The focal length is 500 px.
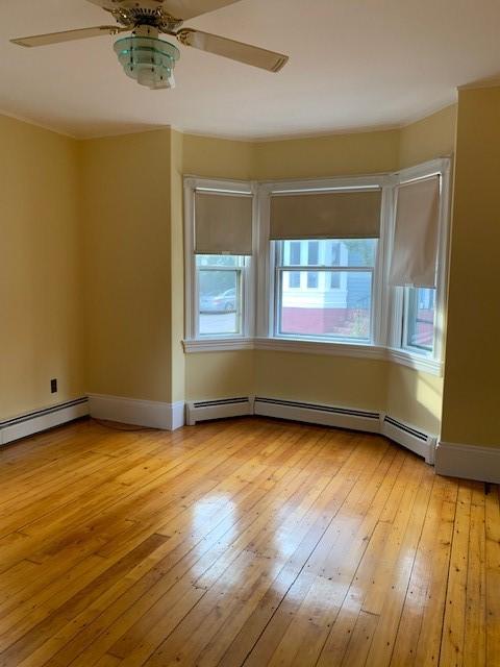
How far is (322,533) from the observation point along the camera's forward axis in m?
2.71

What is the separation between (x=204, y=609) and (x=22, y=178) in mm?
3499

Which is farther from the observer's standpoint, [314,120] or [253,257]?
[253,257]

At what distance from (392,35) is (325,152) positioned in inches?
71.5

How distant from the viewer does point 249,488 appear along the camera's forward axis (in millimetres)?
3262

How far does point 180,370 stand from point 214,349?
0.37m

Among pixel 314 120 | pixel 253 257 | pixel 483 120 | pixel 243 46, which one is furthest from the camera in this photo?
pixel 253 257

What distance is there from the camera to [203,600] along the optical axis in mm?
2137

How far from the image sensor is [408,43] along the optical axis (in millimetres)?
2617

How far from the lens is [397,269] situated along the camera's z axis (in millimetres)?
4043

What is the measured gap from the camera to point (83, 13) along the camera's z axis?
2.36 m

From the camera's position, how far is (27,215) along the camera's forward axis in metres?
4.11

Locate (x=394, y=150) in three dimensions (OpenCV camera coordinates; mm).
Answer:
(1188, -1506, 4137)

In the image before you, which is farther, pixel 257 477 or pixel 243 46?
pixel 257 477

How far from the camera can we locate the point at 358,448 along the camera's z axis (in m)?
4.04

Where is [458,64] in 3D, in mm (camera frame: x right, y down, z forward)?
(1199, -1545, 2883)

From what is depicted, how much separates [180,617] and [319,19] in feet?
8.95

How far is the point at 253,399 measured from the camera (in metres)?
4.86

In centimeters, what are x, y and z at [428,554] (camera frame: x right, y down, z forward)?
(90, 111, 252)

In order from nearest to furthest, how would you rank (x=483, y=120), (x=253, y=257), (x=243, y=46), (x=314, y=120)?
(x=243, y=46) < (x=483, y=120) < (x=314, y=120) < (x=253, y=257)

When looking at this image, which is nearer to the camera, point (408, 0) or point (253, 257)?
point (408, 0)

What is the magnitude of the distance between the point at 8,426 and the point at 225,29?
326cm

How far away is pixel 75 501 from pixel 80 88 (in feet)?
8.69
